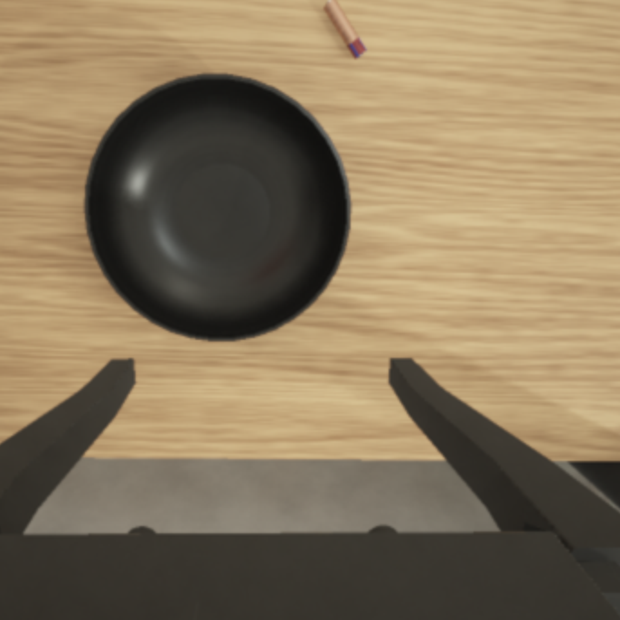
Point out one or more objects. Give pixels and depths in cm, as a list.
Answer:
- battery (344, 28): 30.1 cm
- bowl (217, 206): 33.3 cm

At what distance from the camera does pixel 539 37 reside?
1.104ft

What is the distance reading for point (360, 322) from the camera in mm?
391

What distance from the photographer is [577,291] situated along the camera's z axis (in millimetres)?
414

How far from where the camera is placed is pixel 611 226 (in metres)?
0.399

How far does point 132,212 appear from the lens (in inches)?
12.25

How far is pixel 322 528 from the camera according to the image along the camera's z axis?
0.699 metres

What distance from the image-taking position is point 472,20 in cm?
32.4
